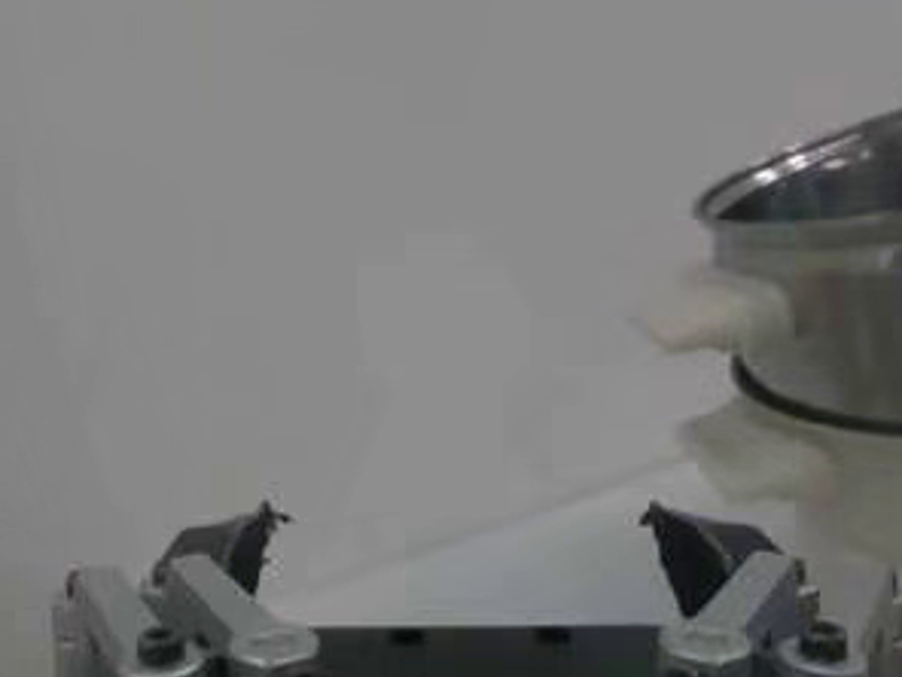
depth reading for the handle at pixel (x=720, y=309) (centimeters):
36
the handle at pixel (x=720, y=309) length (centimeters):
6
